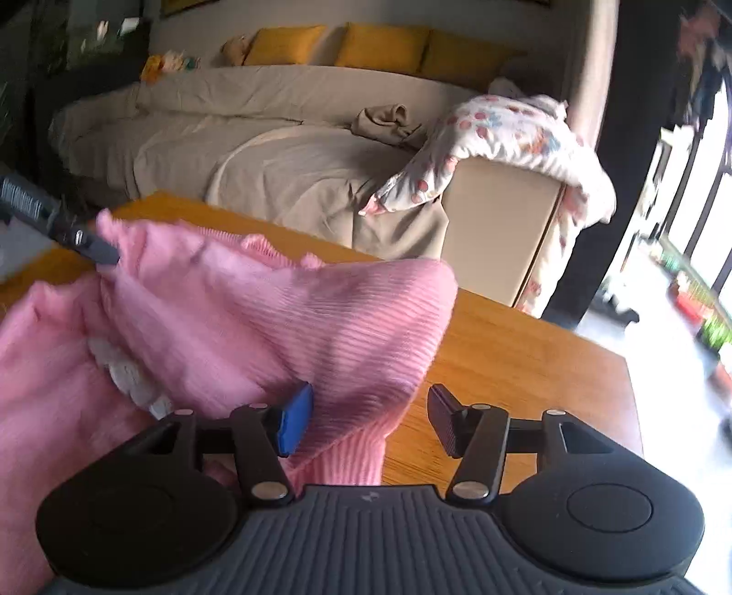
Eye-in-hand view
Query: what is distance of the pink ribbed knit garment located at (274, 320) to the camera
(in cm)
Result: 15.8 cm
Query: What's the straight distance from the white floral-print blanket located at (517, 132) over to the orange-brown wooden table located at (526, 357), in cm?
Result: 47.6 cm
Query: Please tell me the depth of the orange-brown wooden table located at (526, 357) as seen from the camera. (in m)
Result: 0.238 m
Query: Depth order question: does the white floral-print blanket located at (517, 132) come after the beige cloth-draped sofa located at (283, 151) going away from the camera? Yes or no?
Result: No
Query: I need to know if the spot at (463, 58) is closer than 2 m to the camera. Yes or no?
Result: Yes
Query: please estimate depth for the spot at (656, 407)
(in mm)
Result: 934 mm
